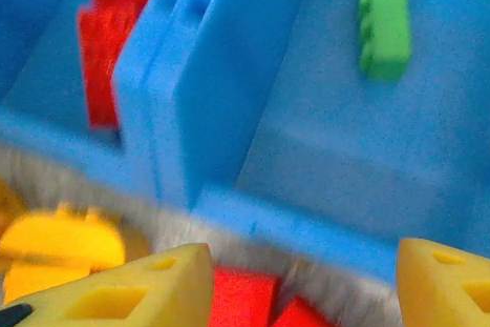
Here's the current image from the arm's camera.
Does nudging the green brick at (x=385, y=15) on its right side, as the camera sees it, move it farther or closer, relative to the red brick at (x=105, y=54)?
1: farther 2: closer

2

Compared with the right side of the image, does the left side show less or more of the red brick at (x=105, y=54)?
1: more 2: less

1

